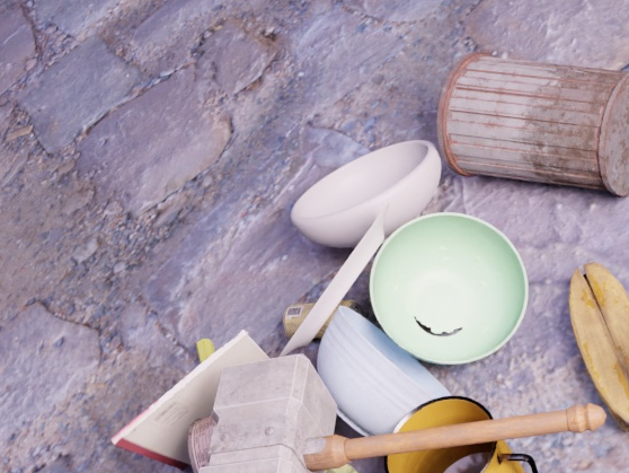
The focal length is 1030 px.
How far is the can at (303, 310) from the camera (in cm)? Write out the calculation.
Opposite edges: (282, 316), (360, 310)
Actual span ~ 8.4 cm
Apparent span = sqrt((360 - 282)**2 + (316 - 310)**2) = 78 px
Distance from the camera = focal length * actual span / apparent span = 1030 * 8.4 / 78 = 110.9 cm
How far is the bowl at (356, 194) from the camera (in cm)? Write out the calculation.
Opposite edges: (296, 227), (440, 156)
Actual span ~ 17.7 cm
Apparent span = sqrt((440 - 296)**2 + (227 - 156)**2) = 161 px
Distance from the camera = focal length * actual span / apparent span = 1030 * 17.7 / 161 = 113.2 cm
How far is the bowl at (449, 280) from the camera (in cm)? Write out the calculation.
Opposite edges: (369, 289), (528, 289)
Actual span ~ 15.5 cm
Apparent span = 528 - 369 = 159 px
Distance from the camera = focal length * actual span / apparent span = 1030 * 15.5 / 159 = 100.4 cm
